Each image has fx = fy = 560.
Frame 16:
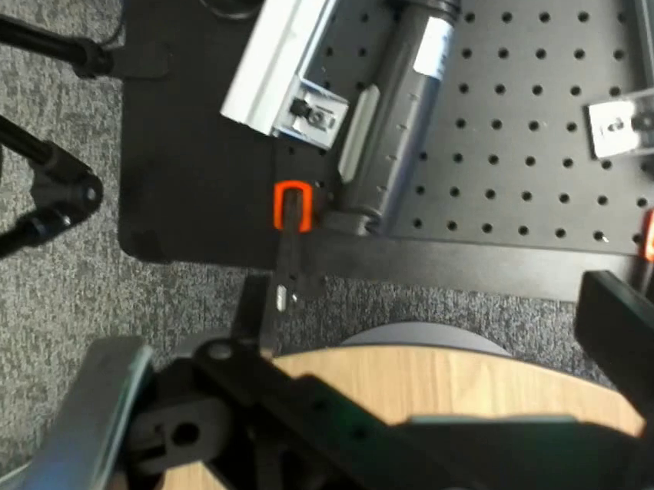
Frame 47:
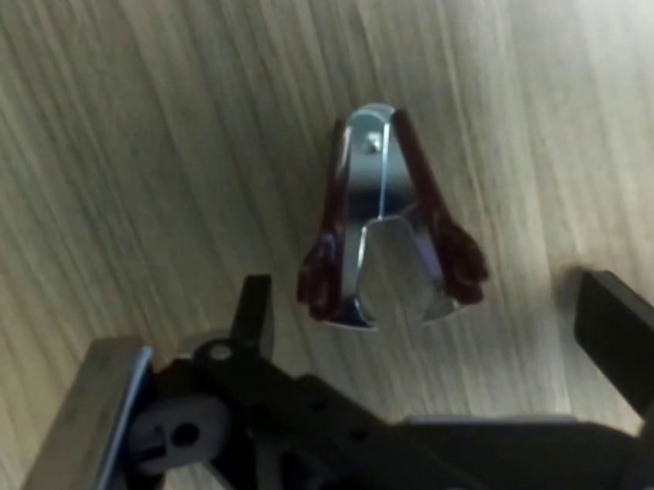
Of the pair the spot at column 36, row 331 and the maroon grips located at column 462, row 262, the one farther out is the spot at column 36, row 331.
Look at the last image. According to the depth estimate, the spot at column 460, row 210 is 0.165 m from the camera.
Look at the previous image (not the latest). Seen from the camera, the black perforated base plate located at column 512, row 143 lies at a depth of 0.405 m.
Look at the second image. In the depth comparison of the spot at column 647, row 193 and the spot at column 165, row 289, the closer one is the spot at column 647, row 193.
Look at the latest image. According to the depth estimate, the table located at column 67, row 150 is 0.171 m from the camera.
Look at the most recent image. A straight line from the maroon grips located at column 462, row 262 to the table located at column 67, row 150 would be 0.121 m long.
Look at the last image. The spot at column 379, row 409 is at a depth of 0.194 m.
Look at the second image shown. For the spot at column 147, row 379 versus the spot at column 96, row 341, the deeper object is the spot at column 96, row 341.
